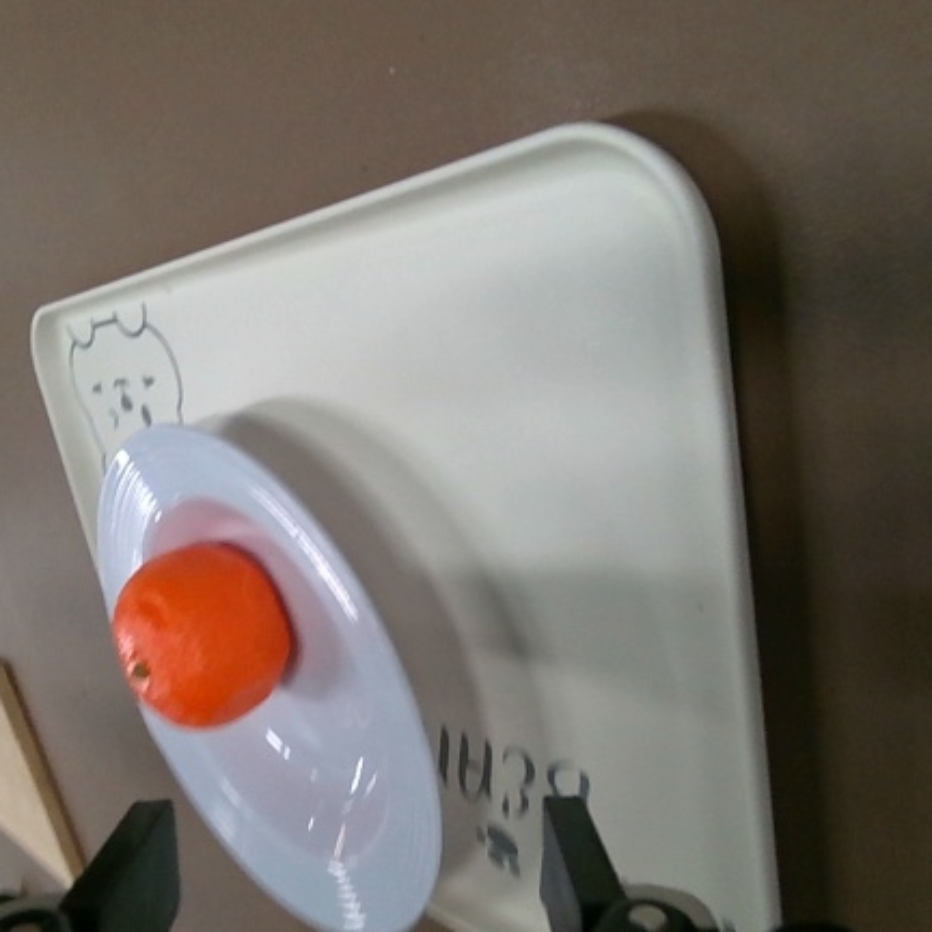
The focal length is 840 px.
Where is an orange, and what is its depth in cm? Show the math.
Position in the image: (206, 633)
Opposite edges: (176, 548), (232, 718)
Size in the image = √((232 - 176)² + (718 - 548)²) = 179 px
Physical size ≈ 7.3 cm
Depth = focal length × physical size / size in the image = 840 × 7.3 / 179 = 34.3 cm
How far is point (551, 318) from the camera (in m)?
0.213
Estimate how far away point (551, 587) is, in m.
0.244
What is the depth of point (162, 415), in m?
0.381
